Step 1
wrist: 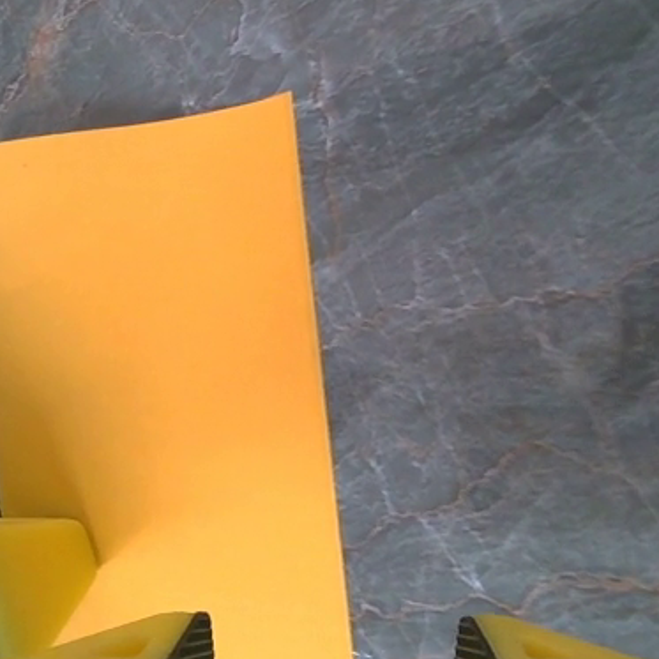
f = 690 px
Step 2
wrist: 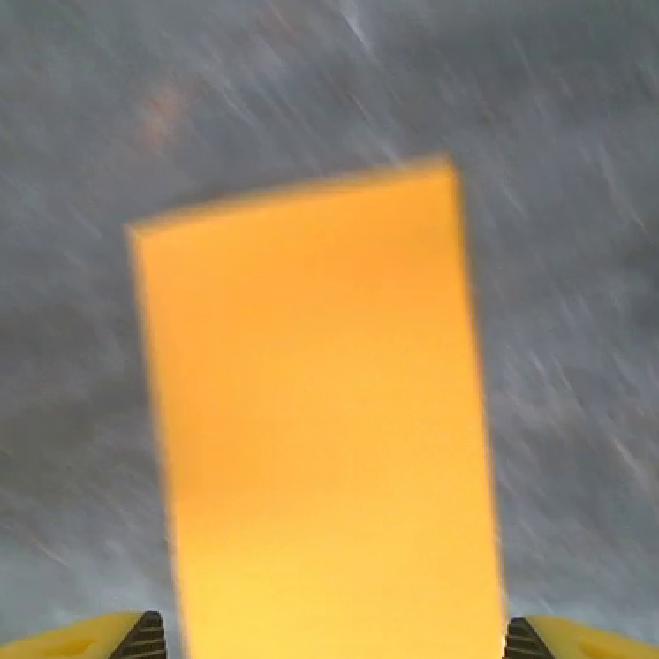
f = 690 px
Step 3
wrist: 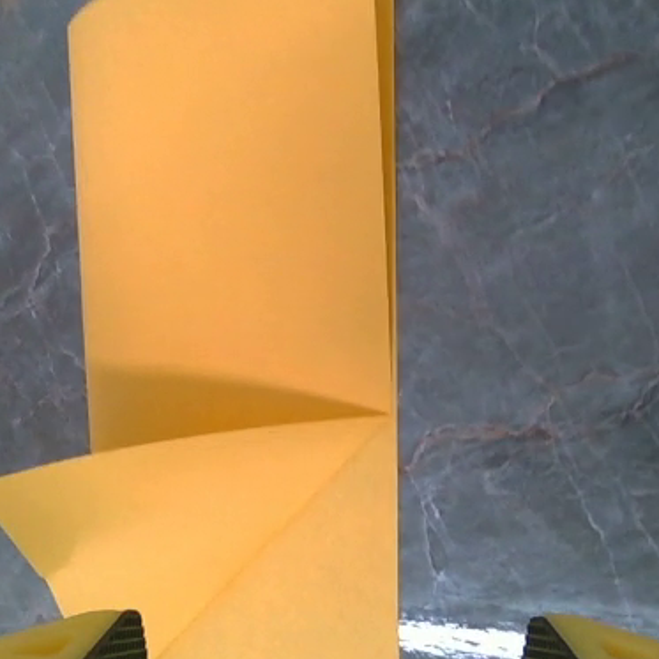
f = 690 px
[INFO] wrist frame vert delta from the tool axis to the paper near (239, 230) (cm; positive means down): -3
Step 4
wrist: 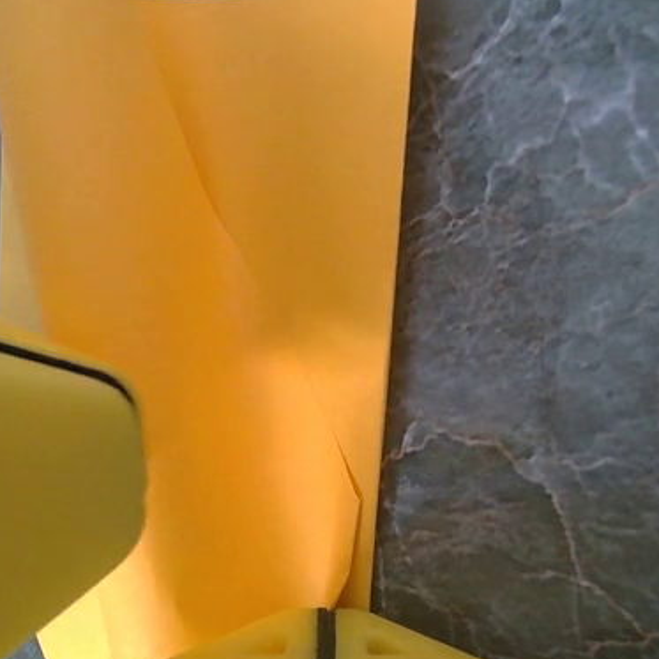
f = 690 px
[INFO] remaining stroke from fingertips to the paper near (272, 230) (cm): 2
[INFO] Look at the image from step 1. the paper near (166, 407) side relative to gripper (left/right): left
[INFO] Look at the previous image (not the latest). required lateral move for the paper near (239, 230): left
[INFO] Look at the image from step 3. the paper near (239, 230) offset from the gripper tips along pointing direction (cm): 9
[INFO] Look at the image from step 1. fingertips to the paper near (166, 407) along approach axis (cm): 8
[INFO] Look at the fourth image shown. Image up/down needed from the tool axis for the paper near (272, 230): up
